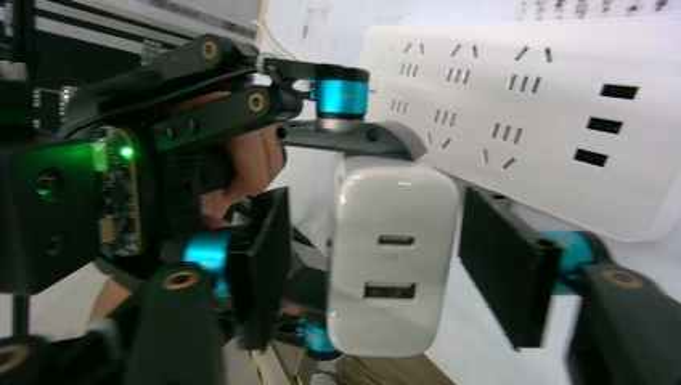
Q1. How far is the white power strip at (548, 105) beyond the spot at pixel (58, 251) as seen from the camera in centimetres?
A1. 7.3

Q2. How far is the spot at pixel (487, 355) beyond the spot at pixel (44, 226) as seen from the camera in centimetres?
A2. 12.5

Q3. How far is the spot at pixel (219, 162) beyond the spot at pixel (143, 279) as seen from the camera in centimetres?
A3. 5.2

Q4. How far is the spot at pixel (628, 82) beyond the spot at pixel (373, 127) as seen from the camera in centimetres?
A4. 6.4

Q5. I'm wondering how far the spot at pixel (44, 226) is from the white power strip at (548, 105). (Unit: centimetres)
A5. 19.4

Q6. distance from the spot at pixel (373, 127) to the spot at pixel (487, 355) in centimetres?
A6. 19.5

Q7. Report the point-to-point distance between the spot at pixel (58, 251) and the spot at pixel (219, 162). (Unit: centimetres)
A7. 8.1

